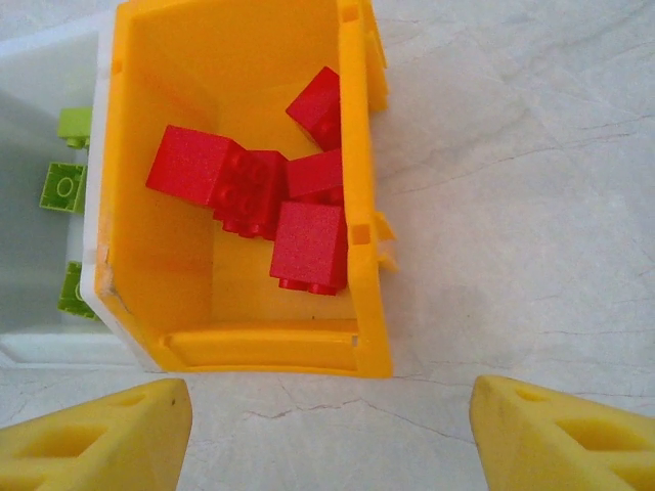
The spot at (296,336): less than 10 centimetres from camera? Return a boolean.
False
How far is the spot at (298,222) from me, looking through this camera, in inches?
7.6 inches.
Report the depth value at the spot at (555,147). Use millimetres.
197 millimetres.
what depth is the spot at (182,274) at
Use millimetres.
209 millimetres.
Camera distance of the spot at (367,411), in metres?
0.207 metres.
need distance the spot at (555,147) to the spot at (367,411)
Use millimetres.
163 millimetres.
